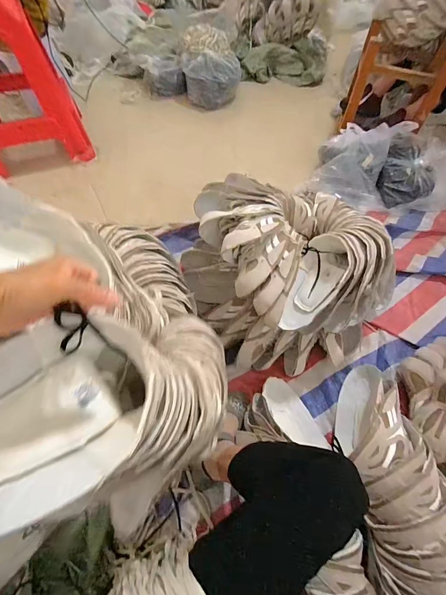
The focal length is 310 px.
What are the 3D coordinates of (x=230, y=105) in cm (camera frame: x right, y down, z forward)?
(4.2, -91.6, 149.4)

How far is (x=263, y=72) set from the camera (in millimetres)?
1578

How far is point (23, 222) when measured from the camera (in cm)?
36.4

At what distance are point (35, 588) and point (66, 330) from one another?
0.52 m

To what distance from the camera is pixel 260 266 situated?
2.195ft

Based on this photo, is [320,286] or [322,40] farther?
[322,40]

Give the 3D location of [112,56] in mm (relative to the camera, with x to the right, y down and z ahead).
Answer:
(-525, -1156, 1552)

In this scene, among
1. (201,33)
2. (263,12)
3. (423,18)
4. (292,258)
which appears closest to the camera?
(292,258)

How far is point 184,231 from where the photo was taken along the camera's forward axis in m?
1.03

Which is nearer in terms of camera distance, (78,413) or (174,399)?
(78,413)

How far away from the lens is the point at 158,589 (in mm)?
364

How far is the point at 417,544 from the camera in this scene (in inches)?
19.75

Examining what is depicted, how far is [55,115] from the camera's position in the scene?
1.17 metres

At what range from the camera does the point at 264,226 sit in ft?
2.35

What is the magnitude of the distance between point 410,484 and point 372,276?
0.43m

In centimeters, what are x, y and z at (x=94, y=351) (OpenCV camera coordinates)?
(-14.3, 6.1, 36.2)

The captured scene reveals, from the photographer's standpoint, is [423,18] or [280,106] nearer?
[423,18]

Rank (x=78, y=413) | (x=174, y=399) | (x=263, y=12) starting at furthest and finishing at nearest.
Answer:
1. (x=263, y=12)
2. (x=174, y=399)
3. (x=78, y=413)

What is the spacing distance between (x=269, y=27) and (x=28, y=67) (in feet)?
3.91

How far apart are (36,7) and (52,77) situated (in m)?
0.28

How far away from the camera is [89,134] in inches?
50.86

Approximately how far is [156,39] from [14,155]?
820mm

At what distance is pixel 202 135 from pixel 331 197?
2.778 feet
